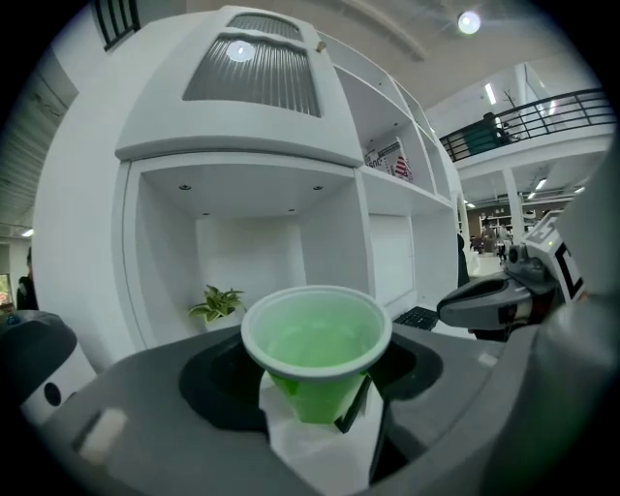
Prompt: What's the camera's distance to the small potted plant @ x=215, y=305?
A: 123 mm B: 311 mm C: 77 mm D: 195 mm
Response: D

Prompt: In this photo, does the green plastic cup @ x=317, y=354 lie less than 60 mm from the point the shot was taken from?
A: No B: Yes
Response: A

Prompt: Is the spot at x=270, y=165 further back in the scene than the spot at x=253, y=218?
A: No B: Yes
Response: A

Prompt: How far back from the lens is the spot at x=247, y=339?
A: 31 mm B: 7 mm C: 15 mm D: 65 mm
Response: D

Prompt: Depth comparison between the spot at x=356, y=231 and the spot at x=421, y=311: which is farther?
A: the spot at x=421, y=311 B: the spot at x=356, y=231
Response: A

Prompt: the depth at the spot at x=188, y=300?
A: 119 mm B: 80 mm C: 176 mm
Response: C

